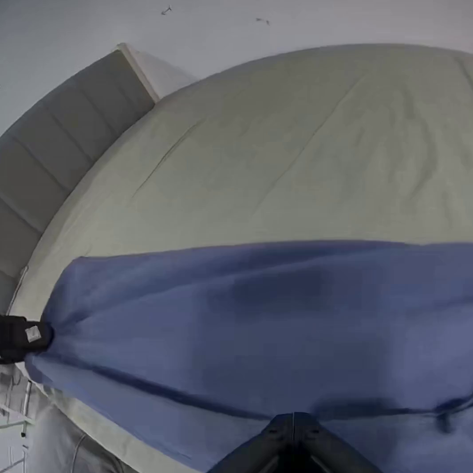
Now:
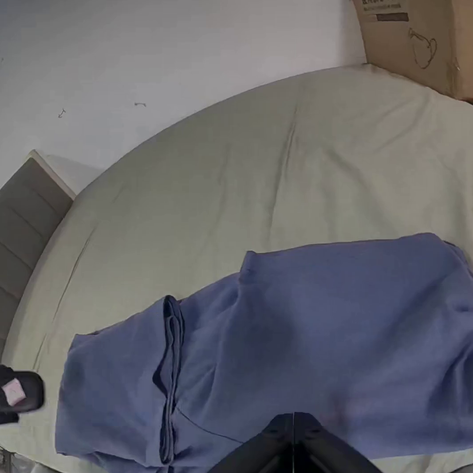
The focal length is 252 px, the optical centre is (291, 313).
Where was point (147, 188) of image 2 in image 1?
[283, 94]
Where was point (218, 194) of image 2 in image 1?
[414, 128]
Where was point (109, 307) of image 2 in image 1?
[229, 214]
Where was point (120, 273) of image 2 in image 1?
[251, 173]
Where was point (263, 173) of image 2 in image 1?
[471, 132]
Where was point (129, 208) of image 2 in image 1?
[255, 108]
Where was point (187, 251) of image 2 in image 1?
[387, 178]
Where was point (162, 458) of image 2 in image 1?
out of view
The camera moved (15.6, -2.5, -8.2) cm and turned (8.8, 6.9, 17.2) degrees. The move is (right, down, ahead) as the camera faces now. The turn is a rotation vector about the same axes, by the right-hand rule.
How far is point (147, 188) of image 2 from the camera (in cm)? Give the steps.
In image 1: (283, 94)
Lens distortion: too large to triangulate
Estimated depth ≈ 45.4 cm
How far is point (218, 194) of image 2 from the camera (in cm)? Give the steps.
In image 1: (414, 128)
Lens distortion: too large to triangulate
Estimated depth ≈ 33.7 cm
